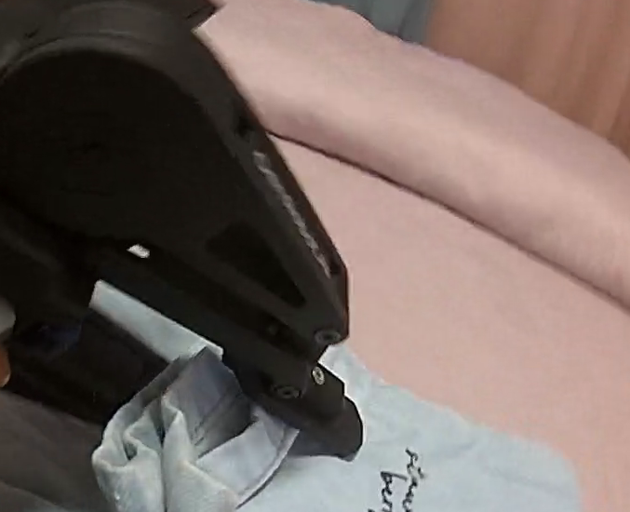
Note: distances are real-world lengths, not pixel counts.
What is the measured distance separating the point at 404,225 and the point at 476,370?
18.0cm

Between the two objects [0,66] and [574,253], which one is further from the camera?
[574,253]

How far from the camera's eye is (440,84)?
2.639 feet

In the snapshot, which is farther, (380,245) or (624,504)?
(380,245)

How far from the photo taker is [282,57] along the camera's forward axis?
58.3 cm

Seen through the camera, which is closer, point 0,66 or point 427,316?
point 0,66

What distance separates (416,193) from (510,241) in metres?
0.106

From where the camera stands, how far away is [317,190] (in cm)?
47.9

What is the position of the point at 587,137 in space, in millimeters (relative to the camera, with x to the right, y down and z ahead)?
(557, -262, 1062)

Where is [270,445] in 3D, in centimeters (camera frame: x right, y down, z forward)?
(-1.2, 5.3, 15.4)

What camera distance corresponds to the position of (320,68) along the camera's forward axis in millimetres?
588

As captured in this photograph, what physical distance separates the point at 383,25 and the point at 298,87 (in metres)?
0.776

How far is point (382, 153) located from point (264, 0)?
1.936 feet

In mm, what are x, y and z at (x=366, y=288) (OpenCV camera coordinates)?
(32, 19, 362)

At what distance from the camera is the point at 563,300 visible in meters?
0.495

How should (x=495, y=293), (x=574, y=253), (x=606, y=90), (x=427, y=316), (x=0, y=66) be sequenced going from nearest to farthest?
(x=0, y=66) → (x=427, y=316) → (x=495, y=293) → (x=574, y=253) → (x=606, y=90)

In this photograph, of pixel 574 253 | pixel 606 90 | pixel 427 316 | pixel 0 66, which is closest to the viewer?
pixel 0 66

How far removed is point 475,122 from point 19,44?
59.7cm

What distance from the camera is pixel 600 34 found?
3.850 ft

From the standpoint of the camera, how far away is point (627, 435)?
1.135ft

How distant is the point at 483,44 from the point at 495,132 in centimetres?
78.3

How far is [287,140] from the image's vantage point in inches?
22.50

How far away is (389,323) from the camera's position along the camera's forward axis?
336mm
